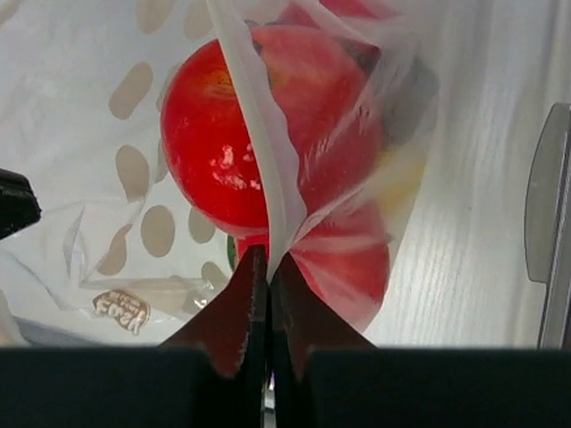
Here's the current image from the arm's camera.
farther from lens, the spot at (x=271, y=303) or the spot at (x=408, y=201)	The spot at (x=408, y=201).
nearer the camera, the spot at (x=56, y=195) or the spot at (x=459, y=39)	The spot at (x=459, y=39).
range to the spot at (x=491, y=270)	0.357 m.
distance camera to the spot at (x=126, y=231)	0.423 m.
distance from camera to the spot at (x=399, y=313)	0.382 m.
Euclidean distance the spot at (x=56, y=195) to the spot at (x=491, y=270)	0.338 m.
